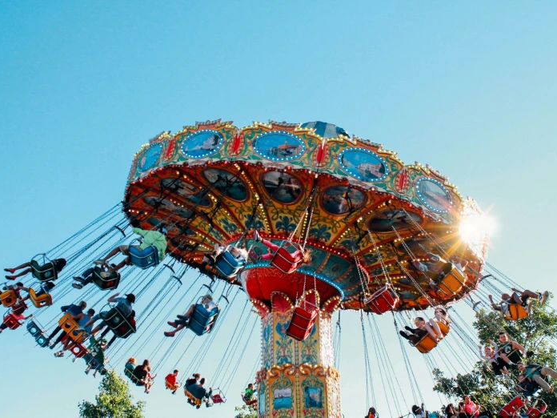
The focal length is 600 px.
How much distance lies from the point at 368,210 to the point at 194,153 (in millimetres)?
3523

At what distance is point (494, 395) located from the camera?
16740mm

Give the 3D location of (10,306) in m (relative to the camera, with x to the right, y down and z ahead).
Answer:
(-4.88, 1.77, 10.96)

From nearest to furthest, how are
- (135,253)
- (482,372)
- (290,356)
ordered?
(135,253)
(290,356)
(482,372)

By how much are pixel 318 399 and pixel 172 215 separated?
16.4ft

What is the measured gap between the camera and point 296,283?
12.5 metres

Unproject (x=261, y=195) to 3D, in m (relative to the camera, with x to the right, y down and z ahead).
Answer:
(-0.34, -0.26, 11.82)

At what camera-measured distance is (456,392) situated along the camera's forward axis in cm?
1759

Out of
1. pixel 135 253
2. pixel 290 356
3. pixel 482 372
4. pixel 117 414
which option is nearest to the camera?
pixel 135 253

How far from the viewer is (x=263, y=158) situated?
35.2ft

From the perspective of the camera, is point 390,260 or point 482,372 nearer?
point 390,260

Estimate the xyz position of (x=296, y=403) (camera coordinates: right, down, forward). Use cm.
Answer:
(34, 364, 1129)

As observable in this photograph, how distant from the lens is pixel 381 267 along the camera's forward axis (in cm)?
1353

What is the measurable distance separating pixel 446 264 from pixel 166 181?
18.4 ft

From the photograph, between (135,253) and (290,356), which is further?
(290,356)

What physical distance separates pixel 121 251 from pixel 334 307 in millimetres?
5002

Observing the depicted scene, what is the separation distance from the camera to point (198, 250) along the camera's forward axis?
14144 millimetres

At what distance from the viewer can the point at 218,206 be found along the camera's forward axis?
12448 millimetres

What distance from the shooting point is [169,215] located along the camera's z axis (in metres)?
13.3

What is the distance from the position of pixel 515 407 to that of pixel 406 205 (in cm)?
394

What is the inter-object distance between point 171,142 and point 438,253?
6.13 m

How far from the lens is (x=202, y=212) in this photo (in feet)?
42.3
